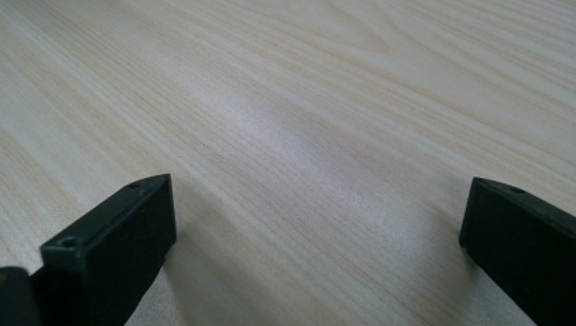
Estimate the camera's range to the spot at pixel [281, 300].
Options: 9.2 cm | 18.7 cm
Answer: 9.2 cm
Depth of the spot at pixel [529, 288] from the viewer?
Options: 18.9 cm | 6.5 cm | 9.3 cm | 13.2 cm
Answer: 6.5 cm
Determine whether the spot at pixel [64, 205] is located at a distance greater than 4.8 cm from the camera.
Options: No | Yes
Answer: Yes
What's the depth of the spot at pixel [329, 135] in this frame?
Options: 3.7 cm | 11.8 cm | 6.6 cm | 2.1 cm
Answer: 11.8 cm
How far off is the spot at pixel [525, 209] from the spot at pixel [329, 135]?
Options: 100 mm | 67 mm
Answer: 67 mm
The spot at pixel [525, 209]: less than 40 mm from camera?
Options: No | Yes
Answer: No
